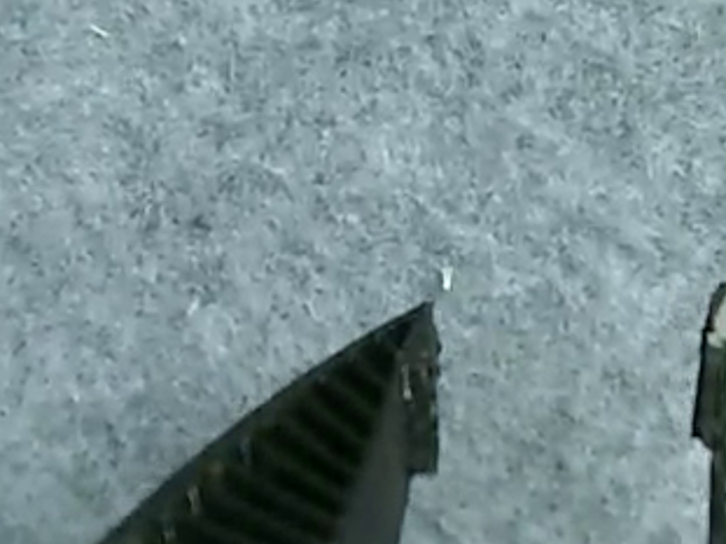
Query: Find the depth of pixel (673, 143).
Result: 138 millimetres
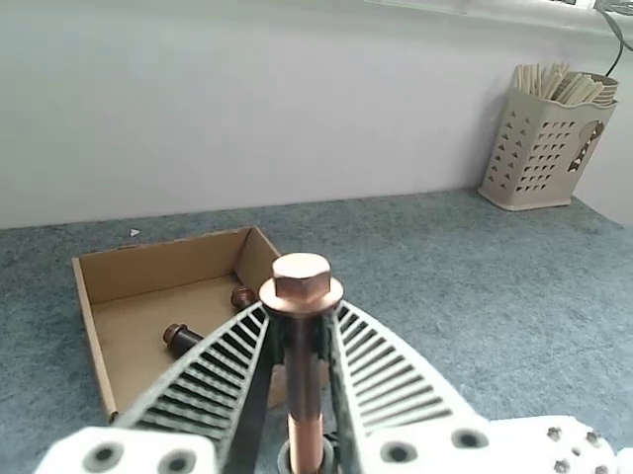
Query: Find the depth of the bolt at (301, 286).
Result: 113 millimetres
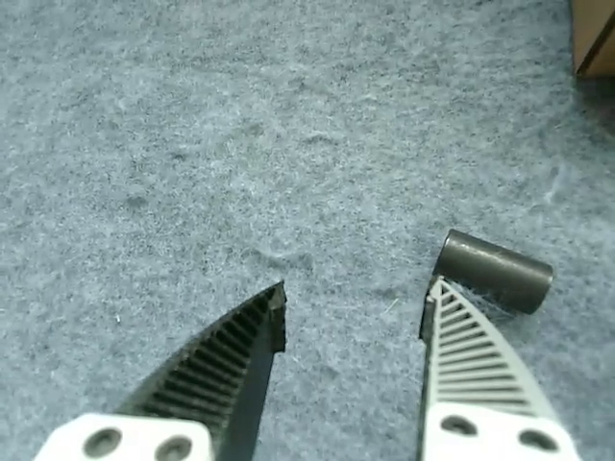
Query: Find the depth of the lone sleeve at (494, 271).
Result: 141 millimetres
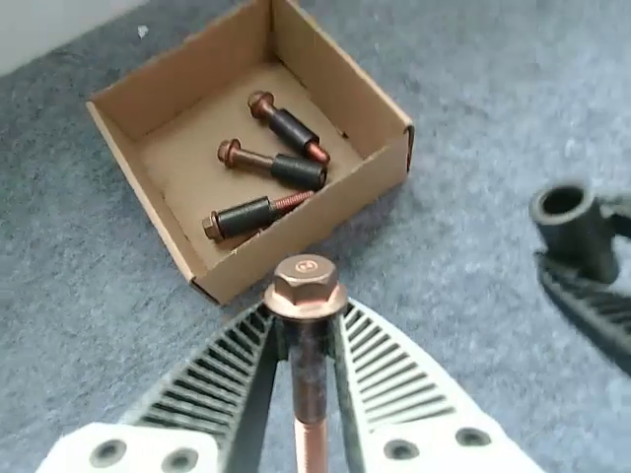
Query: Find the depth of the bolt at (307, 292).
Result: 110 millimetres
